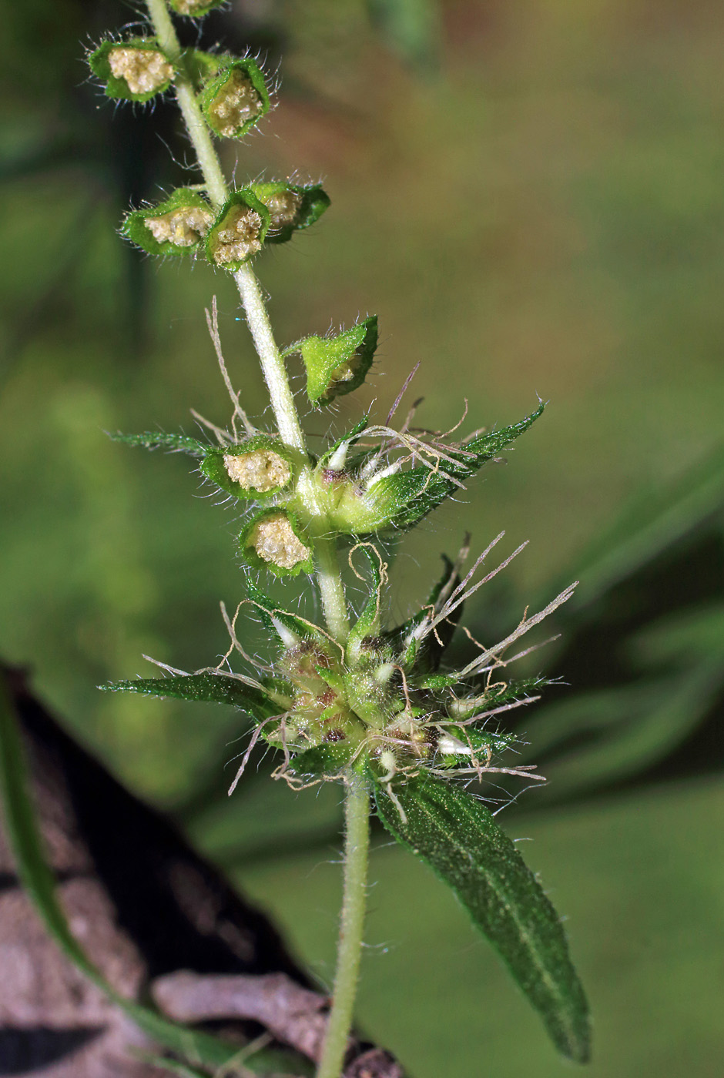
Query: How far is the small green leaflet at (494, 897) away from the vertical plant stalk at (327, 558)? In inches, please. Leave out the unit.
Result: 0.7
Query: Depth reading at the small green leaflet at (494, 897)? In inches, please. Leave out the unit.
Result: 2.2
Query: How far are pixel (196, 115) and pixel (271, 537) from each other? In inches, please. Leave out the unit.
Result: 0.7
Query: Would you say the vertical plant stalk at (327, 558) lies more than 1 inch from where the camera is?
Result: yes
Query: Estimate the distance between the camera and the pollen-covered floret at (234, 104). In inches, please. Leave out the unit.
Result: 2.3
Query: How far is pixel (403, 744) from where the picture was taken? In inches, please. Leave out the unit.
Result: 2.4
